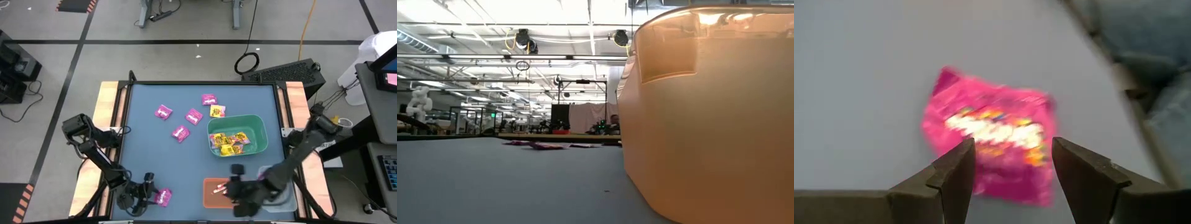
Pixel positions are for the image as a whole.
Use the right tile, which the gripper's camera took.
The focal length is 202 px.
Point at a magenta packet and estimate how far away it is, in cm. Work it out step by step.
Location: (992, 142)
Edges: (977, 194), (1005, 86)
Size in the image = √((1005 - 977)² + (194 - 86)²) = 112 px
Physical size ≈ 7.1 cm
Depth = focal length × physical size / size in the image = 202 × 7.1 / 112 = 12.8 cm
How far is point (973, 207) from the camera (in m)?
0.11
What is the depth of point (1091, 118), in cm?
14.6
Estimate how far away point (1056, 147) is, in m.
0.10
